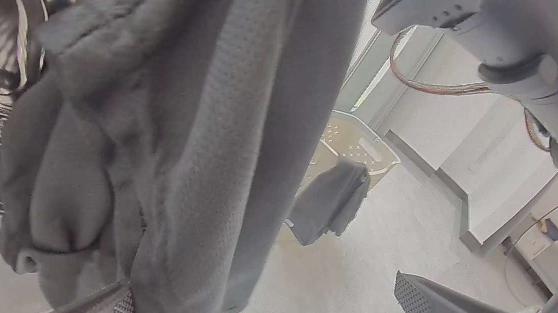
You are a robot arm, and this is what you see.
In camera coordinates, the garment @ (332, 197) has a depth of 0.60 m.
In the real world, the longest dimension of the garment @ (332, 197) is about 0.25 m.
